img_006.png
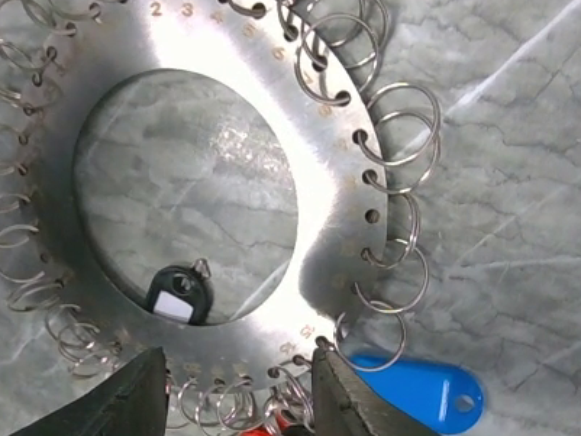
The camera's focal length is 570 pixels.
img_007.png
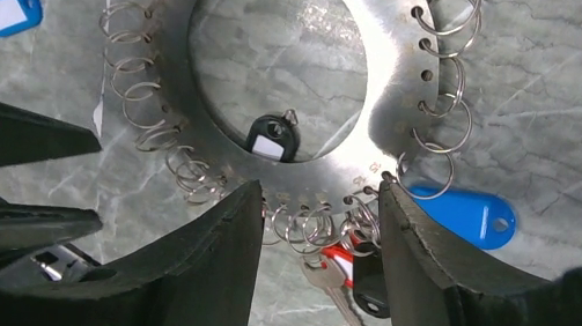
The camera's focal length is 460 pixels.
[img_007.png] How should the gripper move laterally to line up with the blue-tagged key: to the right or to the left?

right

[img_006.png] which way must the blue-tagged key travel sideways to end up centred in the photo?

left

